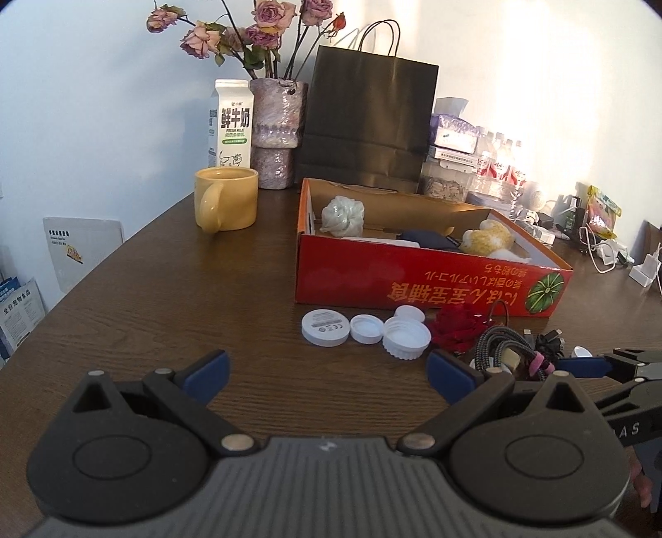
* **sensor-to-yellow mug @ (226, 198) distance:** 15.4 inches
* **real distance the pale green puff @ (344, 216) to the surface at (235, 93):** 13.5 inches
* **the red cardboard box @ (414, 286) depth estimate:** 11.2 inches
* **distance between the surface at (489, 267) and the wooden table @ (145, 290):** 13.6 inches
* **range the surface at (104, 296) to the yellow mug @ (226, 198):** 8.2 inches
